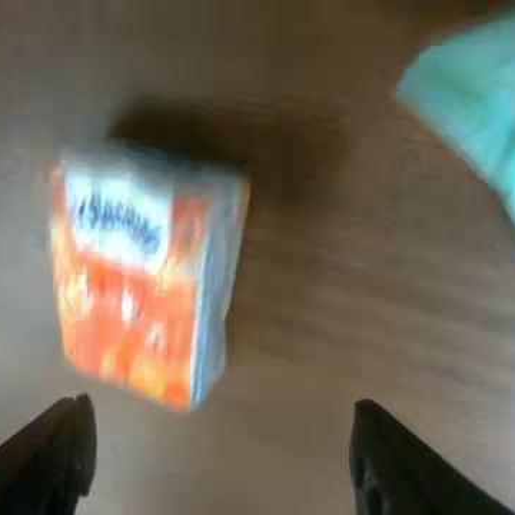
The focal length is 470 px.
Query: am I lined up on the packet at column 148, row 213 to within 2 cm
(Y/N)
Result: N
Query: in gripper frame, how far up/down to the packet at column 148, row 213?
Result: 3.6 cm up
